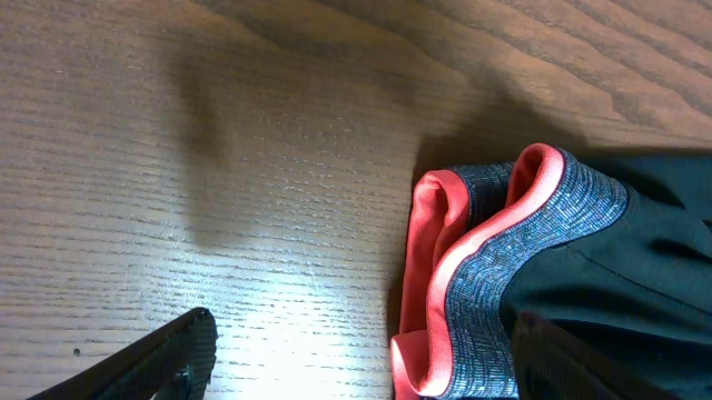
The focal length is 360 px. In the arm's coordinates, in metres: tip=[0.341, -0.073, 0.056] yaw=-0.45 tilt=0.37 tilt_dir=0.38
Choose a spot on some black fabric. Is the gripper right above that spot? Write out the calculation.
Black fabric: at (619, 285)
Going straight down, the gripper lands at: (317, 250)
Error right in the image ~ 0.149 m
Error up in the image ~ -0.024 m
Image right, in the arm's axes = (cos(yaw), sin(yaw)) = (cos(-0.45), sin(-0.45)) = (0.900, -0.435)
Image up, in the arm's axes = (-sin(yaw), cos(yaw)) = (0.435, 0.900)
Move = error right * image right + error up * image up = 0.149 * (0.900, -0.435) + (-0.024) * (0.435, 0.900) = (0.124, -0.086) m
Goal = tip + move = (0.341, -0.073) + (0.124, -0.086) = (0.465, -0.159) m
Length of the move = sqrt(0.124**2 + (-0.086)**2) = 0.151 m
Lined up (within 0.02 m)? 0.151 >= 0.02, so no
